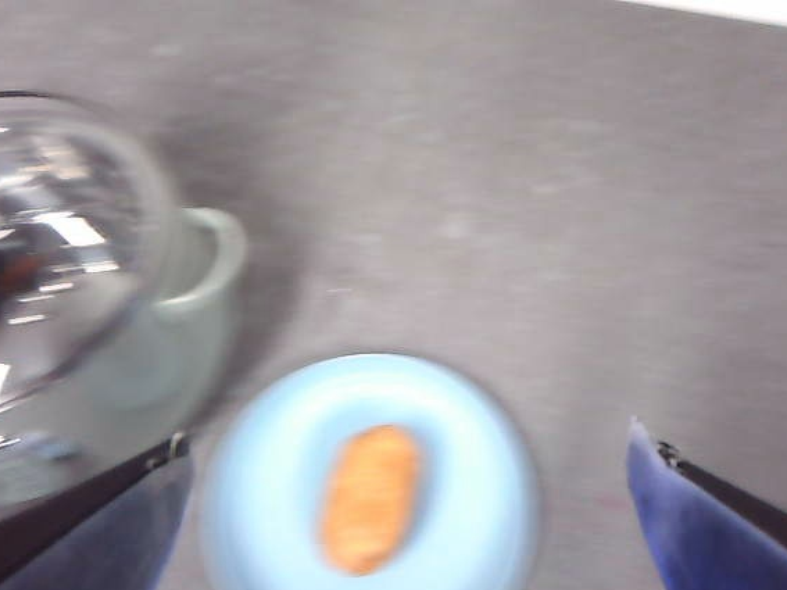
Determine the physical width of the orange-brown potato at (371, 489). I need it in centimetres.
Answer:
around 5.0 cm
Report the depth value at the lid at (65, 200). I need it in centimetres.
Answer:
around 44.8 cm
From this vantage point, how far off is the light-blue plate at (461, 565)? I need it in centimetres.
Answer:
around 39.1 cm
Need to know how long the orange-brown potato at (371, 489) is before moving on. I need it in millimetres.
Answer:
around 85 mm
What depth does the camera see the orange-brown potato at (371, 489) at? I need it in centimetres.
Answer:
around 36.1 cm
